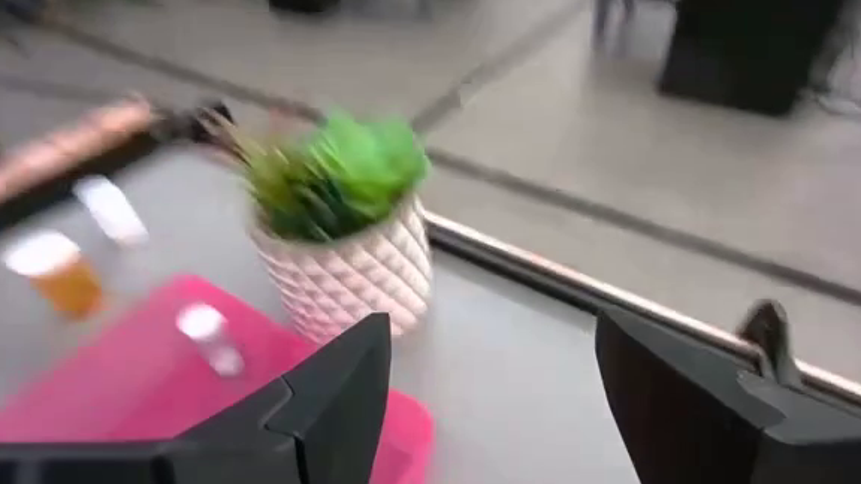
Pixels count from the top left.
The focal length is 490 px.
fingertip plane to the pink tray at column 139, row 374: 8.8 in
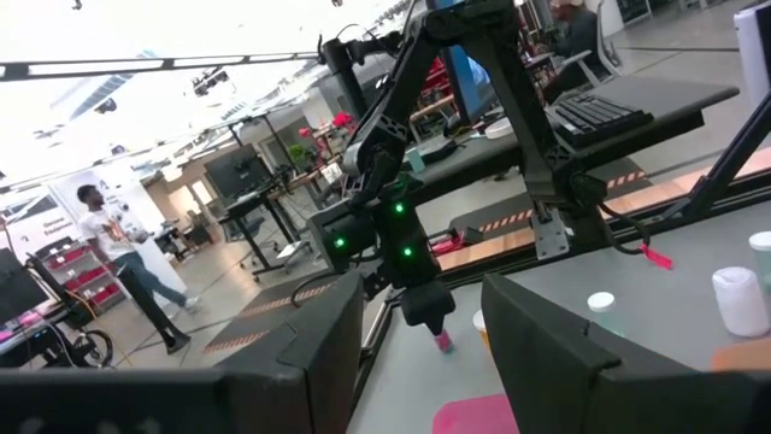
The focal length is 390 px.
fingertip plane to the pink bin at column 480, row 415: 7.5 in
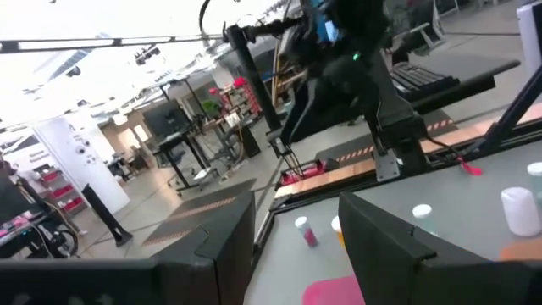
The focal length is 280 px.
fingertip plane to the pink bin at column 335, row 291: 7.4 in
